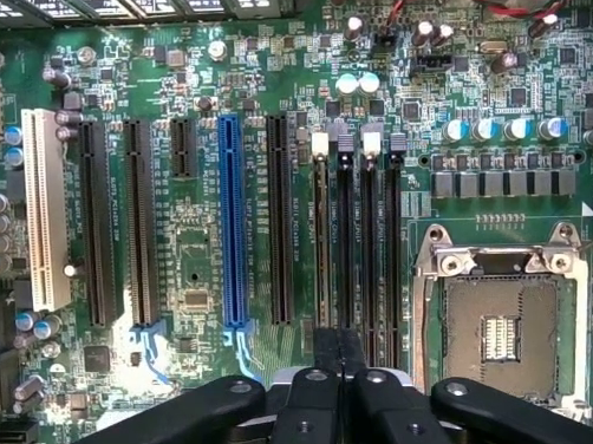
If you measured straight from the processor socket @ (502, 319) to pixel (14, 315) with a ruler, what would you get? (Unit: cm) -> 22.0
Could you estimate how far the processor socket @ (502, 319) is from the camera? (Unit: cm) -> 20.6
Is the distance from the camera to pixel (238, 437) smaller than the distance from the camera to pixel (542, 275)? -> yes
